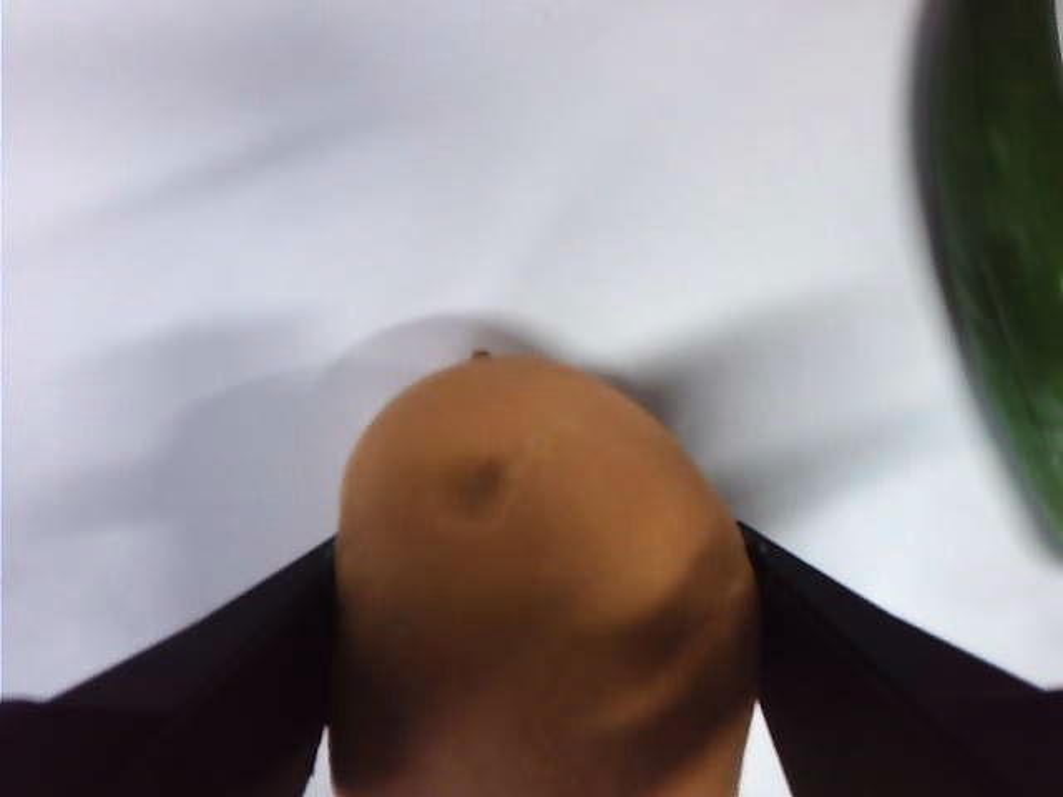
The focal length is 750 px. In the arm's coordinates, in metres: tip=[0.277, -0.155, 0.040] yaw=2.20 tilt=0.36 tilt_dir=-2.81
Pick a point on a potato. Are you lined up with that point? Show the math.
Potato: pixel (540, 581)
Spot straight below the gripper: (543, 551)
Offset right in the picture ~ -0.005 m
Offset up in the picture ~ 0.006 m (as if seen from straight overhead; perspective puts the point's pixel below the landing spot)
Picture right, in the arm's axes = (cos(yaw), sin(yaw)) = (cos(2.20), sin(2.20)) = (-0.589, 0.808)
Picture up, in the arm's axes = (-sin(yaw), cos(yaw)) = (-0.808, -0.589)
Move = offset right * picture right + offset up * picture up = -0.005 * (-0.589, 0.808) + 0.006 * (-0.808, -0.589) = (-0.002, -0.008) m
Goal = tip + move = (0.277, -0.155) + (-0.002, -0.008) = (0.275, -0.163) m
Distance to move = sqrt((-0.002)**2 + (-0.008)**2) = 0.008 m
Lined up (within 0.02 m)? 0.008 < 0.02, so yes
